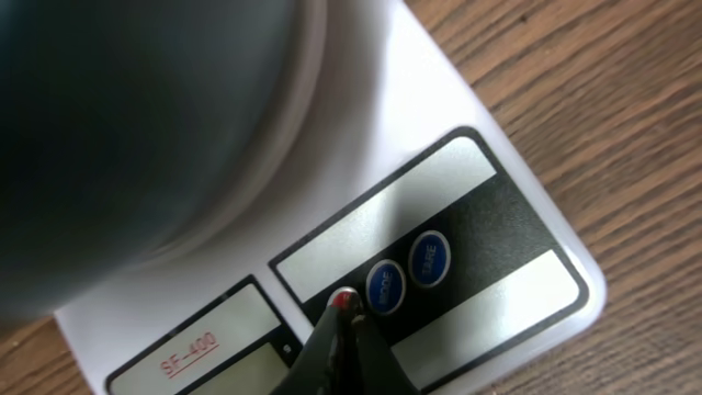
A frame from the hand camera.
Measured from the camera, pixel <660, 131> is 0.100 meters away.
Depth comparison of pixel <566, 262> and pixel <172, 304>: the farther is pixel <172, 304>.
The 3D distance between pixel <566, 262> and pixel <166, 349> comes to 0.120 meters.
The distance between the lens and pixel <166, 349> is 0.112 meters.
Pixel <497, 57> lies at roughly 0.110 meters from the camera.
The vector from pixel <665, 33> to pixel <497, 57> has a length of 0.045 meters.
The z-distance from the camera to pixel <665, 33> is 0.100 meters.
The range from the camera to pixel <292, 285> is 0.104 meters.
